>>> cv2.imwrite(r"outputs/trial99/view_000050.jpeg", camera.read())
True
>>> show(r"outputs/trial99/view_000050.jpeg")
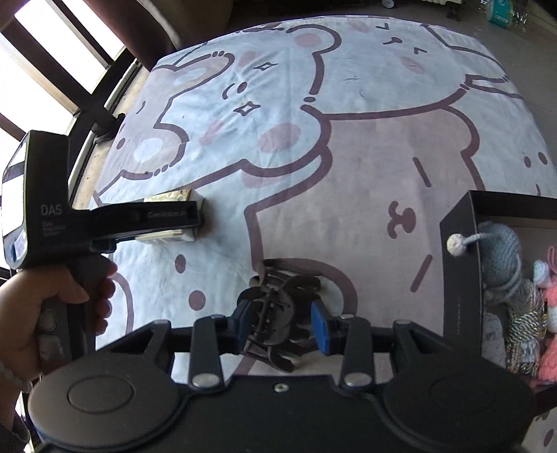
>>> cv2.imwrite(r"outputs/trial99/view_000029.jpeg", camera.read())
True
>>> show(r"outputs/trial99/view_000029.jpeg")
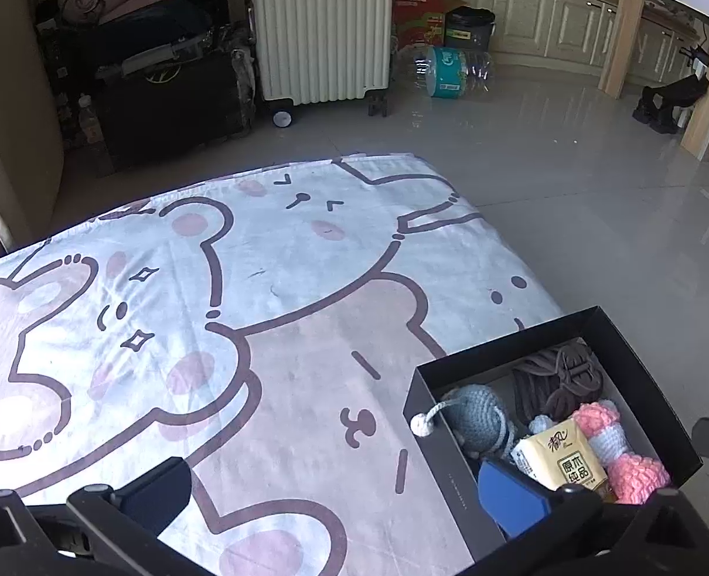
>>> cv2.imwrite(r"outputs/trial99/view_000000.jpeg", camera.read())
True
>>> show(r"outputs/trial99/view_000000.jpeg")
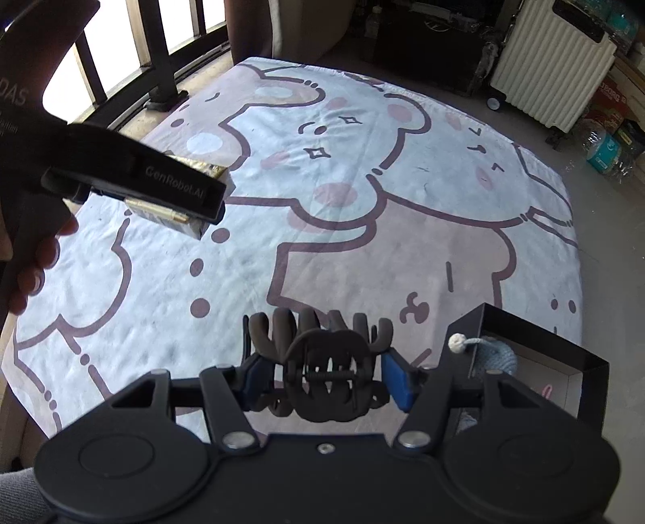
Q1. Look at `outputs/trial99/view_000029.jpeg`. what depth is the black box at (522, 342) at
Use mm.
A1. 345

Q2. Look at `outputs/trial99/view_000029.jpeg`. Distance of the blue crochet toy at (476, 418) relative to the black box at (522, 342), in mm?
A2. 89

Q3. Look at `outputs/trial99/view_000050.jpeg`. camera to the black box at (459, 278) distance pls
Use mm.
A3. 164

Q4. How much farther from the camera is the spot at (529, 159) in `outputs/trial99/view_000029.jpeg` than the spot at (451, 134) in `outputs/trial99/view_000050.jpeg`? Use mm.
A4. 833

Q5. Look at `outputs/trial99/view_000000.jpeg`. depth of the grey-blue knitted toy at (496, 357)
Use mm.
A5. 220

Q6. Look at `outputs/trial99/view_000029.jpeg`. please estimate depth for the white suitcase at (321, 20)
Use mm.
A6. 966

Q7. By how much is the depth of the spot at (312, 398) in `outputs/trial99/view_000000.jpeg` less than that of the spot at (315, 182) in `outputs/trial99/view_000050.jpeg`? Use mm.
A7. 133

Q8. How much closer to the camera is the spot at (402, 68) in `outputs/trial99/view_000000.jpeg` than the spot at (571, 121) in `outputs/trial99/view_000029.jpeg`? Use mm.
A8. 513

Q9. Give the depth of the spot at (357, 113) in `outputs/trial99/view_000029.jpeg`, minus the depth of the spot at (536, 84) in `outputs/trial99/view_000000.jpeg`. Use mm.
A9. 520

